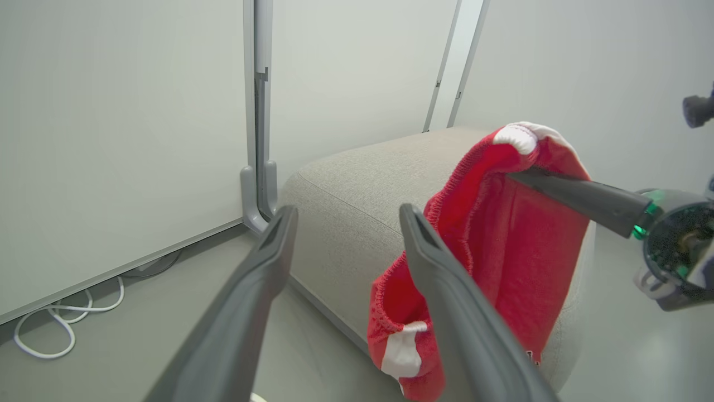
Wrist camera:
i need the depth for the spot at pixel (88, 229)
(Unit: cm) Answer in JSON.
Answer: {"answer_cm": 53.0}
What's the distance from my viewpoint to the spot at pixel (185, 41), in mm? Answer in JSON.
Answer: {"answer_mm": 539}
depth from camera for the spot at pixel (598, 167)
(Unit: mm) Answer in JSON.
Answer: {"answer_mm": 1078}
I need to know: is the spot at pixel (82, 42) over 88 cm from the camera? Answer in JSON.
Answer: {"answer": false}
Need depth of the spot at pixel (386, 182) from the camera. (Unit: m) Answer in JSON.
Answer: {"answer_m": 0.513}
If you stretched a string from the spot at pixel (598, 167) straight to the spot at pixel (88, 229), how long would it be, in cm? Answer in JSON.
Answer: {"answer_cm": 163.6}
